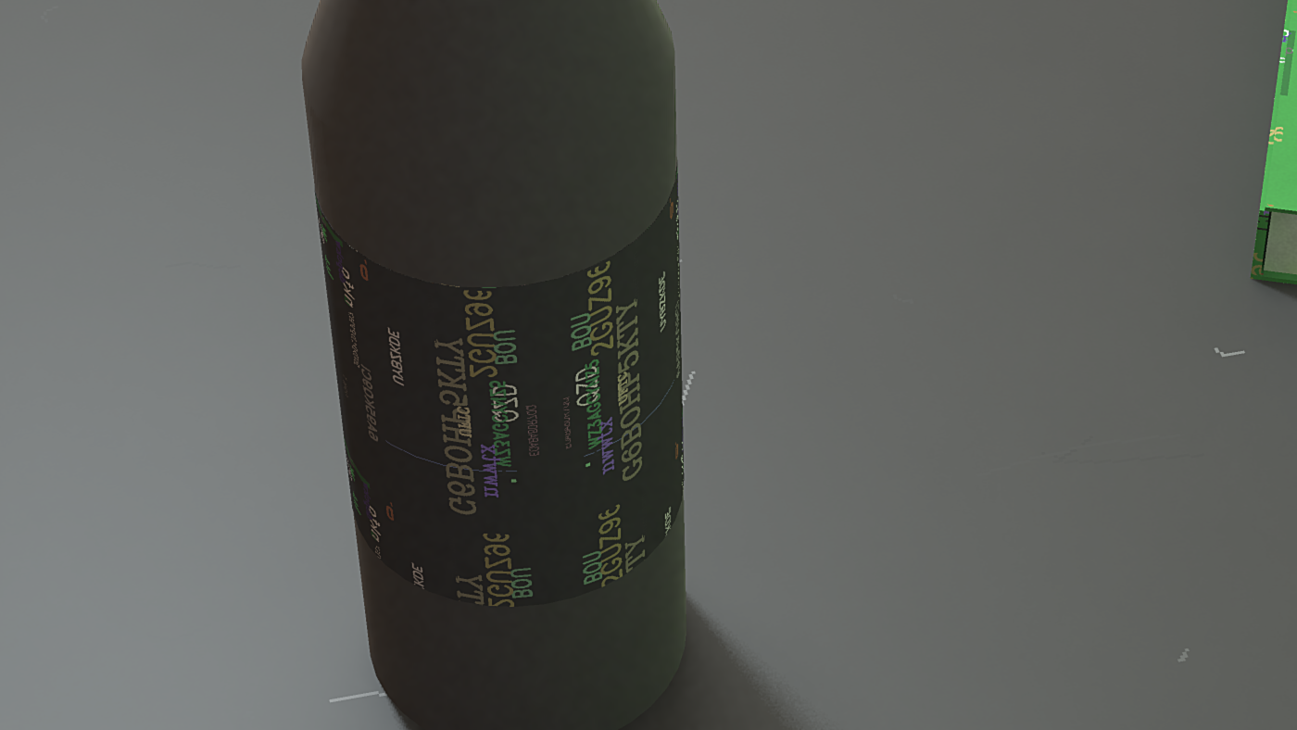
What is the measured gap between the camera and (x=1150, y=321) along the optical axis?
27.24 inches

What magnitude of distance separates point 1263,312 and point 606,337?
0.648ft

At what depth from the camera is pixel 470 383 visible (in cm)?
54.7

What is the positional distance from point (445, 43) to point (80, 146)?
0.25 metres

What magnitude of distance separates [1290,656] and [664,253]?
0.16m

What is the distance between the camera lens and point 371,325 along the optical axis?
0.55 metres

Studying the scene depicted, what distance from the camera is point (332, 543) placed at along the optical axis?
2.137ft

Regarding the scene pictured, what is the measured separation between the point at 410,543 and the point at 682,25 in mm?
221

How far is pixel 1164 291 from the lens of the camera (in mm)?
699

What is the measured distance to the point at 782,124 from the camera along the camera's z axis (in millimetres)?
741

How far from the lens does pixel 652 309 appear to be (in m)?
0.56

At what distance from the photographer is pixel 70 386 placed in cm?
68.5

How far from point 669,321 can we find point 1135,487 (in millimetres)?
135

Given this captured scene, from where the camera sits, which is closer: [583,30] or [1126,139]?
[583,30]

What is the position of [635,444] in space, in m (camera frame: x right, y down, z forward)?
(-0.002, 0.013, 0.570)

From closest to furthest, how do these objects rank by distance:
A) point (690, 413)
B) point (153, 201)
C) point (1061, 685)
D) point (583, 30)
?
point (583, 30) → point (1061, 685) → point (690, 413) → point (153, 201)

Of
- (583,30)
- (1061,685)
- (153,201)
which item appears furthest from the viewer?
(153,201)

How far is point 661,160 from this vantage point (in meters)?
0.54

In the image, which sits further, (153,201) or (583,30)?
(153,201)

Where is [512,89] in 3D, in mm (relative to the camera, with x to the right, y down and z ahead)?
(-21, -42, 511)

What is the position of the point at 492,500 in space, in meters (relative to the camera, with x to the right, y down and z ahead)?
(-0.026, 0.023, 0.566)

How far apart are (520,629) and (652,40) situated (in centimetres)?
11.7

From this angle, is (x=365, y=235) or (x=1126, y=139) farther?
(x=1126, y=139)
